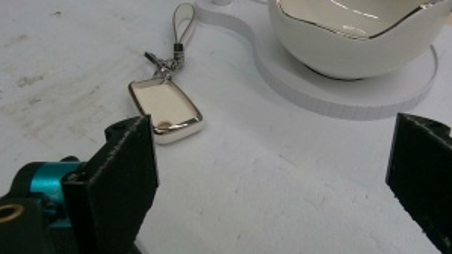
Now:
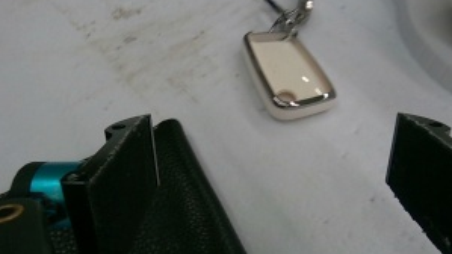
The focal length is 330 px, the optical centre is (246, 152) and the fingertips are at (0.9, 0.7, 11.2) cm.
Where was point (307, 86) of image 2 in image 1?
[181, 116]
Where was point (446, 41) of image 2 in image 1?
[285, 67]
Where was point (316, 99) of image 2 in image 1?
[188, 123]
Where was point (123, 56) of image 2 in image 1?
[29, 115]
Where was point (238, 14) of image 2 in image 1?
[127, 69]
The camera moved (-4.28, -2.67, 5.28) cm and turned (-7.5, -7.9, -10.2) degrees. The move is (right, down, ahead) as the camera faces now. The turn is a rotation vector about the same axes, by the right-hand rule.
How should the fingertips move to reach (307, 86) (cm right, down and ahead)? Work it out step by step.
In image 1: (181, 116)
Lens distortion: small
Without the rotation = (181, 116) rotated by (7.5, 7.9, 10.2) degrees = (237, 65)
Parallax in x = 237 − 307 = -70 px
Pixels from centre = 237 − 246 = -9 px
Depth = (focal length × move right − pixels from centre × move ahead) / parallax = (330 × (-4.28) − (-9) × 5.28) / (-70) = (-1412.4 − (-47.52)) / (-70) = -1364.88 / (-70) = 19.5 cm
Right of the camera = (x − centre x) × depth / focal length = (307 − 246) × 19.5 / 330 = 3.6 cm
Down from the camera = (y − centre y) × depth / focal length = (86 − 152) × 19.5 / 330 = -3.9 cm
Offset = (right, down, depth) − fingertips = (3.6, -3.9, 19.5) − (0.9, 0.7, 11.2) = (2.7, -4.6, 8.3) cm
Between the fingers? no
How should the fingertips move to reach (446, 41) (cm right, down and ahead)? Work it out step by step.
In image 1: (285, 67)
Lens distortion: small
Without the rotation = (285, 67) rotated by (7.5, 7.9, 10.2) degrees = (355, 29)
Parallax in x = 355 − 446 = -91 px
Pixels from centre = 355 − 246 = 109 px
Depth = (focal length × move right − pixels from centre × move ahead) / parallax = (330 × (-4.28) − 109 × 5.28) / (-91) = (-1412.4 − 575.52) / (-91) = -1987.92 / (-91) = 21.8 cm
Right of the camera ≈ 13.4 cm
Down from the camera ≈ -7.4 cm
Offset = (right, down, depth) − fingertips = (13.4, -7.4, 21.8) − (0.9, 0.7, 11.2) = (12.5, -8.1, 10.6) cm
Between the fingers? no
